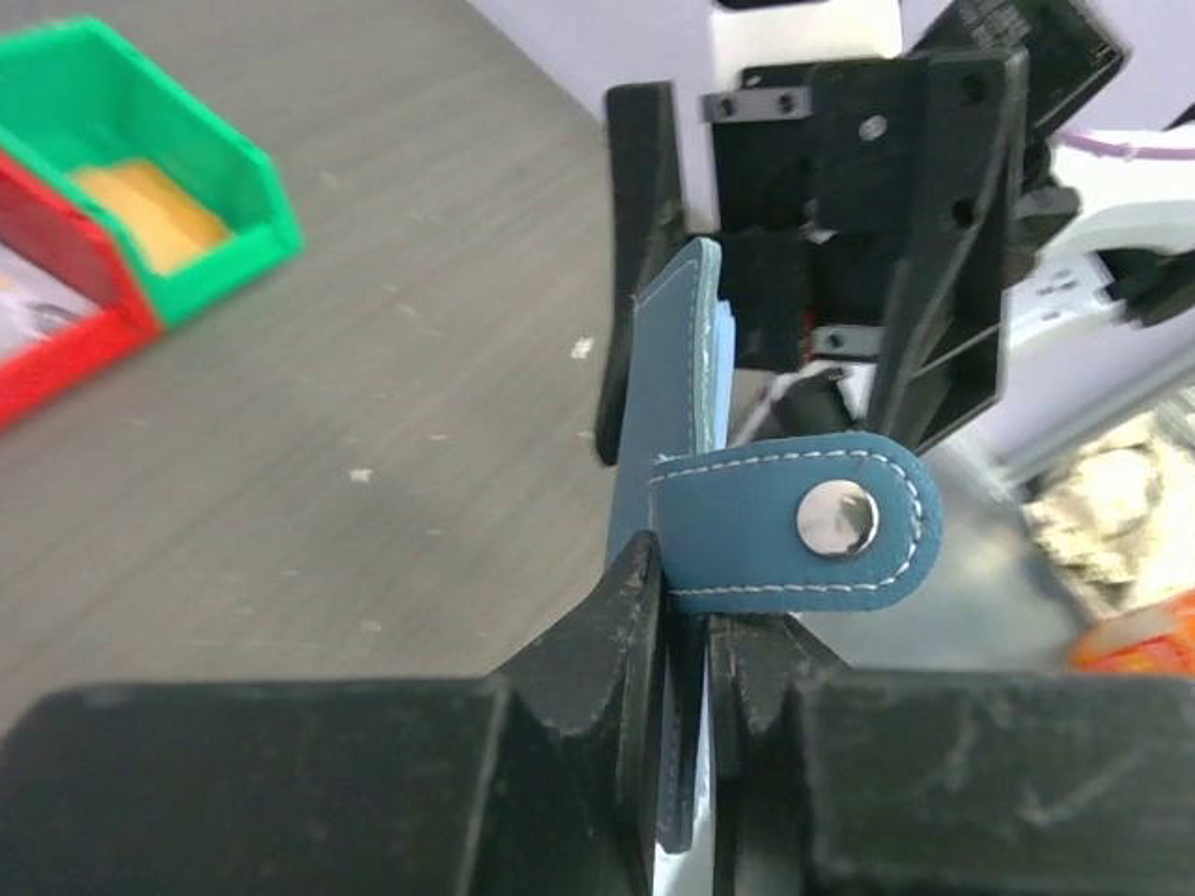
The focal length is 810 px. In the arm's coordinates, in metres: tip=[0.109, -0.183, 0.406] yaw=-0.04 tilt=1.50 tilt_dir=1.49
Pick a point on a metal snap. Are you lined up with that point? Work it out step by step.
Metal snap: pixel (841, 514)
Going straight down, the gripper lands at: (318, 855)
Error right in the picture ≈ -0.006 m (measured parallel to the ground, though from here the point appears right of the landing spot)
Error up in the picture ≈ -0.021 m (measured parallel to the ground, though from here the point appears above the landing spot)
Picture right, in the arm's axes = (cos(yaw), sin(yaw)) = (cos(-0.04), sin(-0.04)) = (0.999, -0.040)
Picture up, in the arm's axes = (-sin(yaw), cos(yaw)) = (0.040, 0.999)
Move = error right × picture right + error up × picture up = -0.006 × (0.999, -0.040) + (-0.021) × (0.040, 0.999) = (-0.007, -0.021) m
Goal = tip + move = (0.109, -0.183) + (-0.007, -0.021) = (0.102, -0.204) m
Distance to move = √((-0.007)² + (-0.021)²) = 0.022 m
Lined up (within 0.02 m)? 0.022 ≥ 0.02, so no
